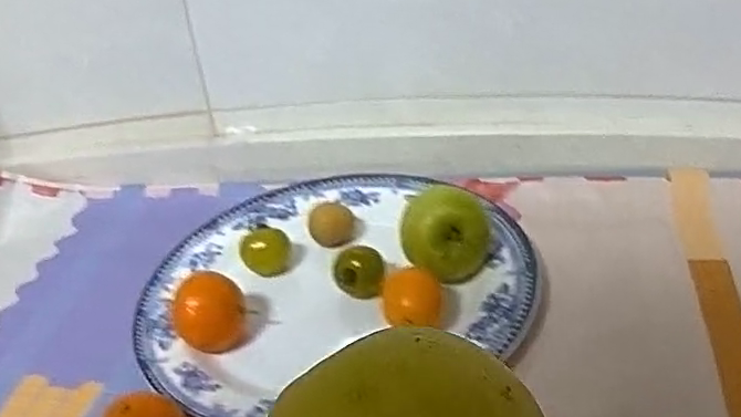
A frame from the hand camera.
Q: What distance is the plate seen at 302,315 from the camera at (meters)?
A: The plate seen at 302,315 sits about 0.359 meters away.
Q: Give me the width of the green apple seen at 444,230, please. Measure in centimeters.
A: Roughly 4.6 centimeters.
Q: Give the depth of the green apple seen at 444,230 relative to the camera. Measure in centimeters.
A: 34.6 centimeters.
